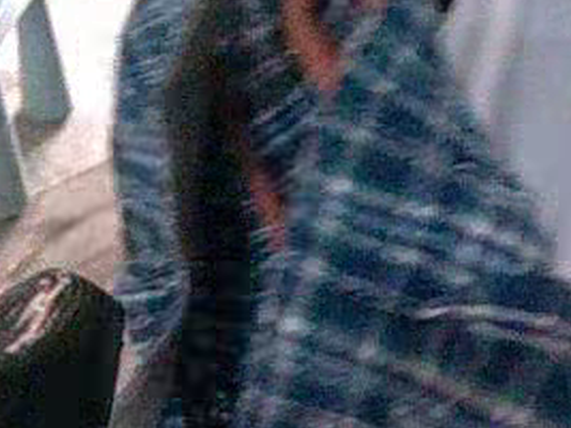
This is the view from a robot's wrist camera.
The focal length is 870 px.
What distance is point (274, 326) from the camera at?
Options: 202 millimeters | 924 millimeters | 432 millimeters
202 millimeters
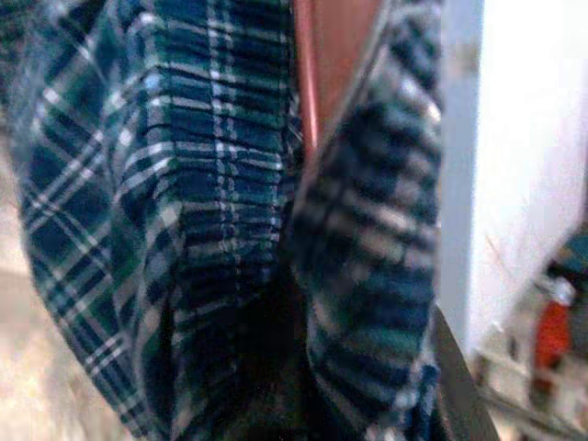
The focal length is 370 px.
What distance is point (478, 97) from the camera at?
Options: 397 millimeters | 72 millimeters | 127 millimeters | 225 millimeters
397 millimeters
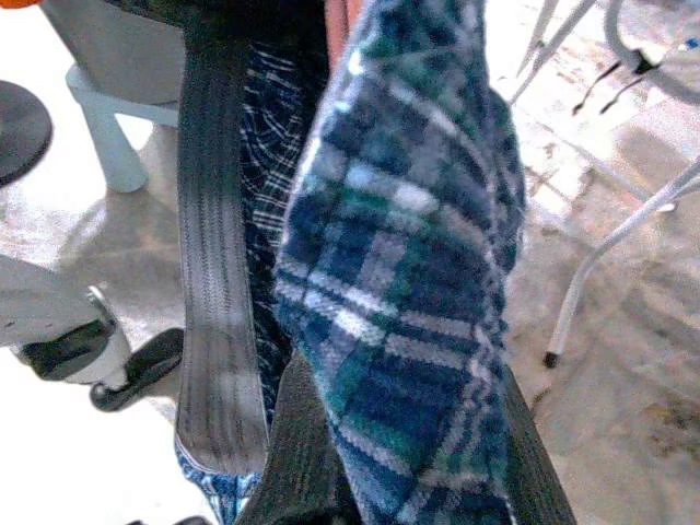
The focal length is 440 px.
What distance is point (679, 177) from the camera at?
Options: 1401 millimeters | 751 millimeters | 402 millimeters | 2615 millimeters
751 millimeters
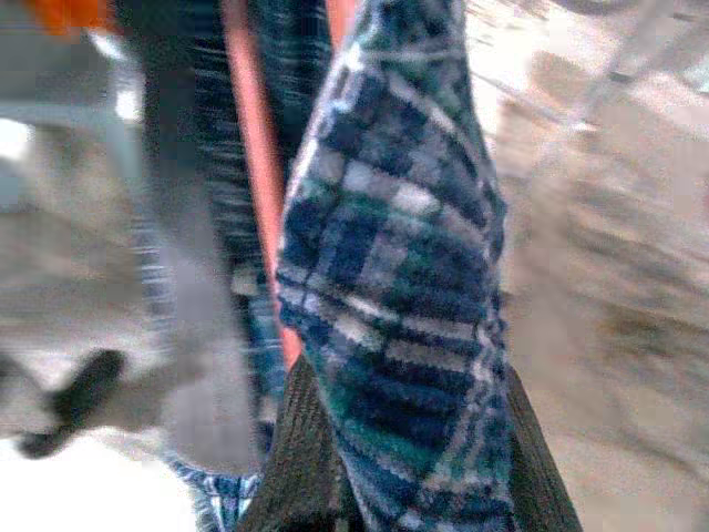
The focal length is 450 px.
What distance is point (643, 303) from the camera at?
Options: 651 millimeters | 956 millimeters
956 millimeters
